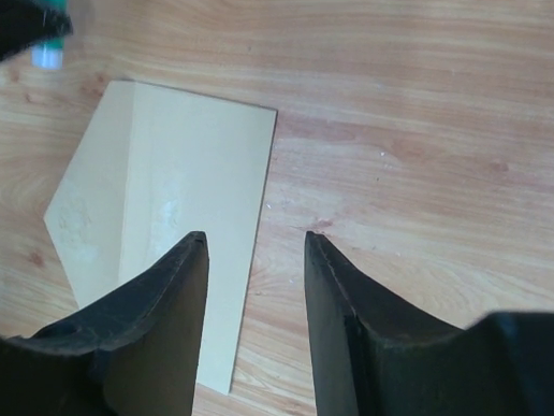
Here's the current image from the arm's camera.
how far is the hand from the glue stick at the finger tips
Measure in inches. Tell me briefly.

Measured from the fingertips, the glue stick is 9.5 inches away.

